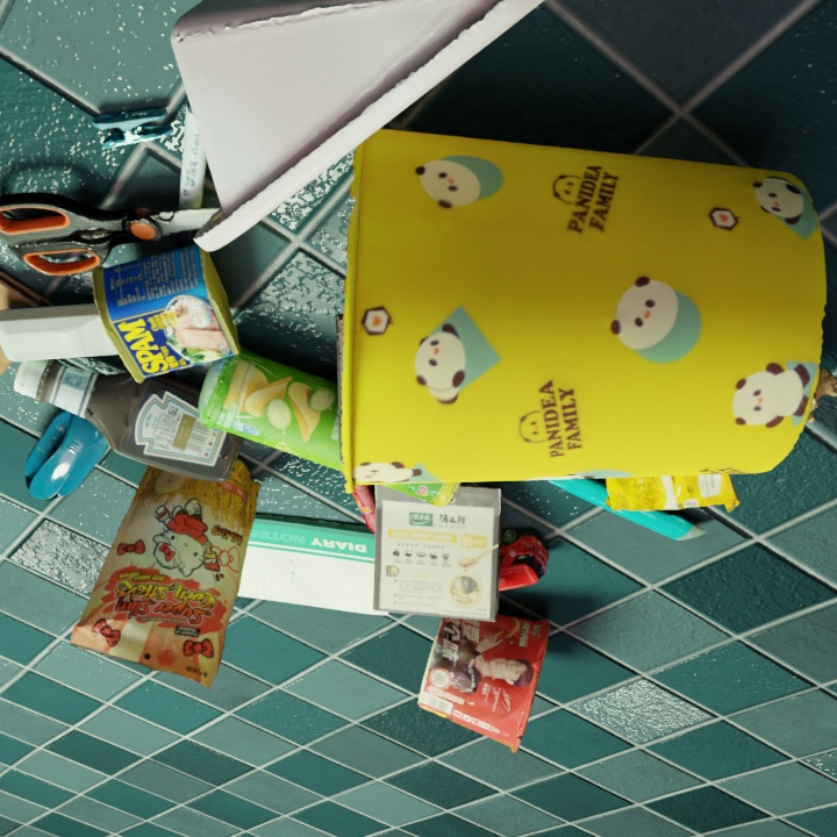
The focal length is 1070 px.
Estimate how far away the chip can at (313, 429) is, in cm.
87.7
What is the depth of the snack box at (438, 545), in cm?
96.9
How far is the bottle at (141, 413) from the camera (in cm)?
90.8
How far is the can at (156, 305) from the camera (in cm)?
79.9
